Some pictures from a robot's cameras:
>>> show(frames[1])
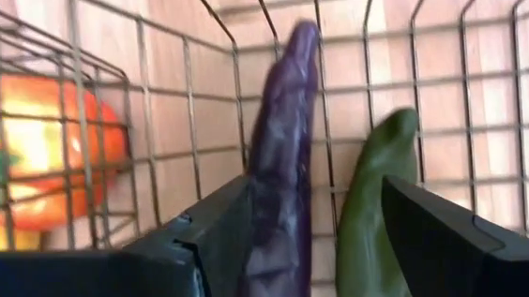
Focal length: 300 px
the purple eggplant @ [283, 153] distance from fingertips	0.040m
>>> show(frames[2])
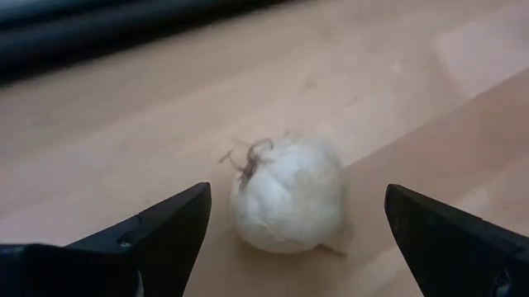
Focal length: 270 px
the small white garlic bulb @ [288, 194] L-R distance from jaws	left 0.002m
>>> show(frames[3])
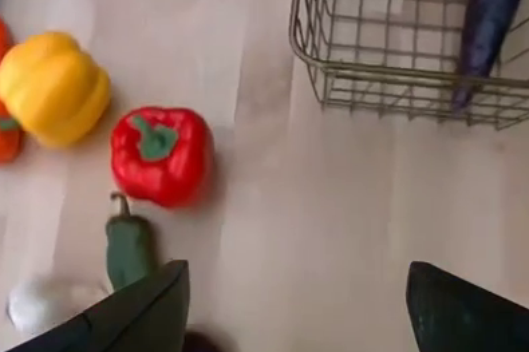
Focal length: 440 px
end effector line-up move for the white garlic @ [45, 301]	left 0.172m, down 0.121m
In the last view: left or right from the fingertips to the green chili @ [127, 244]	left
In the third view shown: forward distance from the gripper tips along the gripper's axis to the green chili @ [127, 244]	0.206m
